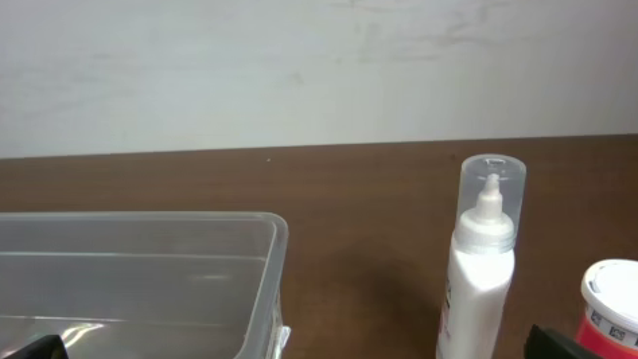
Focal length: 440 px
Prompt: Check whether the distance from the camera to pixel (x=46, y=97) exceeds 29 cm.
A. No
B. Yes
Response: B

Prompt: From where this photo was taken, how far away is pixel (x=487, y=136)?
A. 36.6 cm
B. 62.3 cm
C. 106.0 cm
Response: B

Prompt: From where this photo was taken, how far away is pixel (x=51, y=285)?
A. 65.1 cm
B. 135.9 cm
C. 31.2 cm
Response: C

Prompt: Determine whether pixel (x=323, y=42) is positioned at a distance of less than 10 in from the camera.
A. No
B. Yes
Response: A

